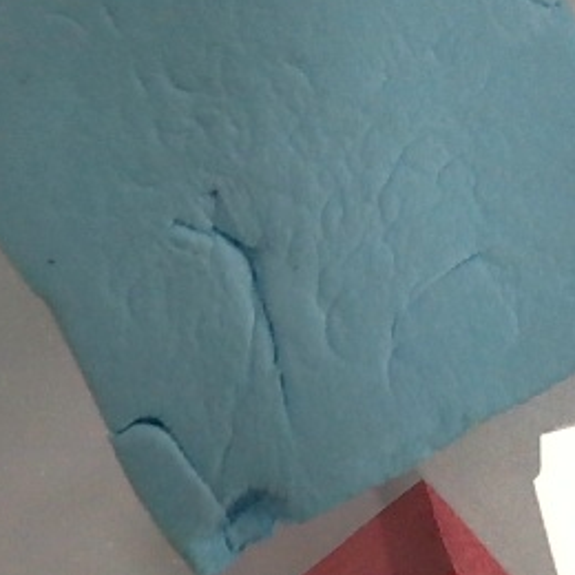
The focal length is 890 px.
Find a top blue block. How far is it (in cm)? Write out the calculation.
Location: (297, 138)
Endpoints: (49, 304), (564, 6)
Size in the image = √((564 - 49)² + (304 - 6)²) = 595 px
Real size ≈ 5.7 cm
Distance = focal length × real size / size in the image = 890 × 5.7 / 595 = 8.5 cm
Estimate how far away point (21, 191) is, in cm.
9.0
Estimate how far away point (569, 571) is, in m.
0.198
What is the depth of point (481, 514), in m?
0.199
